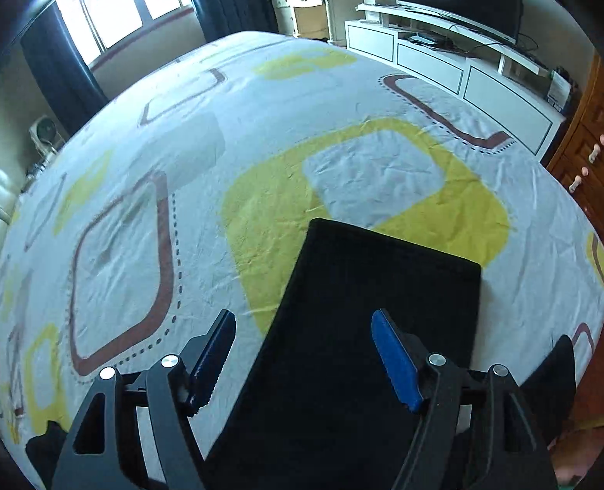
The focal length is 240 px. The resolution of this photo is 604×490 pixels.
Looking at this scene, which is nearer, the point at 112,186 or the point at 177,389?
the point at 177,389

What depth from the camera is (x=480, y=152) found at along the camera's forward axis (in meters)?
0.214

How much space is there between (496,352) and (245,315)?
19.6 centimetres

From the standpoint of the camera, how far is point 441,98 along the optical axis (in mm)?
282

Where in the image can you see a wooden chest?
(588, 147)

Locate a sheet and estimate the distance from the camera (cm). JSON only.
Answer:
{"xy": [263, 147], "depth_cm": 25.8}

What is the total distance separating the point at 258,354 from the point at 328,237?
0.330ft

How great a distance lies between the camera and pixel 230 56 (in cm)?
56.5

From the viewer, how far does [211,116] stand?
1.095 feet

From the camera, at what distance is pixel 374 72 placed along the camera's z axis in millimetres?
346

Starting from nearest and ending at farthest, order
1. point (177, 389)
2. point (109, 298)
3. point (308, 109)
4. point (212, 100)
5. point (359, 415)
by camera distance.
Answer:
point (177, 389) → point (359, 415) → point (109, 298) → point (308, 109) → point (212, 100)

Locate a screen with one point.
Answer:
[476, 9]

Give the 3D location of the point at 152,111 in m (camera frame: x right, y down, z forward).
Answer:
(-0.376, -0.340, 0.441)

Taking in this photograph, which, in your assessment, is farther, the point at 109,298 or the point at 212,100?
the point at 212,100

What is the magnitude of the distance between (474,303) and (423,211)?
0.089 metres

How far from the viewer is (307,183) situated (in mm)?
219

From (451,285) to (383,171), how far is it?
12.4cm

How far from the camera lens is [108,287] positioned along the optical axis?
8.00 inches

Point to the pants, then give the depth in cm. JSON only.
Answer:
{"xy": [363, 326], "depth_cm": 14.9}

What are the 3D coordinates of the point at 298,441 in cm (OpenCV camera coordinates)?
(-0.3, 13.0, 11.7)

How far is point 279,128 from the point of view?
0.273m

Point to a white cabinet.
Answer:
[456, 63]
